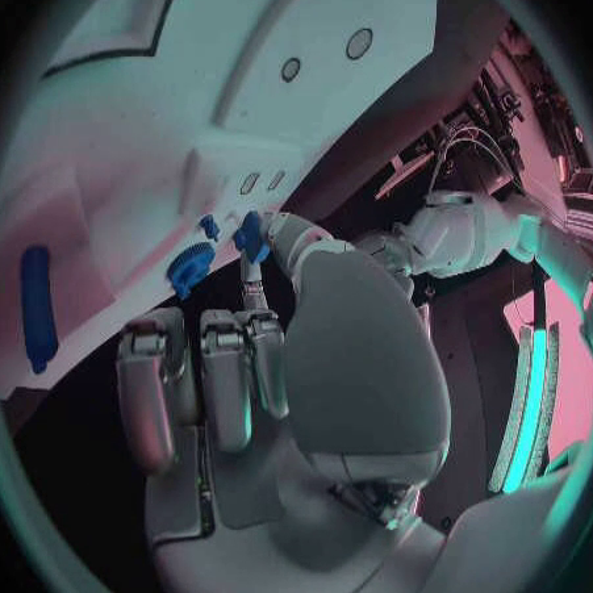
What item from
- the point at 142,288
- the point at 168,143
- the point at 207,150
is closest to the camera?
the point at 168,143

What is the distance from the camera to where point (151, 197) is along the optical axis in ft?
0.26

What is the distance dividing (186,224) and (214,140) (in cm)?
7.1

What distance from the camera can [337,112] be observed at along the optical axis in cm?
12.2

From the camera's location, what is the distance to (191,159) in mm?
81

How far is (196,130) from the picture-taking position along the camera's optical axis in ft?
0.22

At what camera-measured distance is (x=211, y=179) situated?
4.00 inches

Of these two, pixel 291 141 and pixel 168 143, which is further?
pixel 291 141

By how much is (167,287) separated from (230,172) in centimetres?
16.3

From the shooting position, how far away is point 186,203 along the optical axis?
103 mm

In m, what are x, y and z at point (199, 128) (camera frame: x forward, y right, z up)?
(0.068, -0.051, 0.071)

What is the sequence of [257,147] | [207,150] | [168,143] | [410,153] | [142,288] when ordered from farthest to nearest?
[410,153], [142,288], [257,147], [207,150], [168,143]

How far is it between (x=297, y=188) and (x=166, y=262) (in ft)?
0.61

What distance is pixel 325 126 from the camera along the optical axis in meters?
0.14

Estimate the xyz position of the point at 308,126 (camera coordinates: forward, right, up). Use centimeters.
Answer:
(12.0, 1.0, 11.1)

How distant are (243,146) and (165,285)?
0.17m

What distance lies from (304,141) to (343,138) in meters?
0.08

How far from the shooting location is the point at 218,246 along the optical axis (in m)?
0.22

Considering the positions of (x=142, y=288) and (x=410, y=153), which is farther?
(x=410, y=153)

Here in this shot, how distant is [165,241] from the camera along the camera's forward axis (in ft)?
0.40

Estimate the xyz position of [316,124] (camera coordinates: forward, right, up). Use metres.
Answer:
(0.123, 0.017, 0.117)

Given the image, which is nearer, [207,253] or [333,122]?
[333,122]

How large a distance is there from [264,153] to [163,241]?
0.10 m
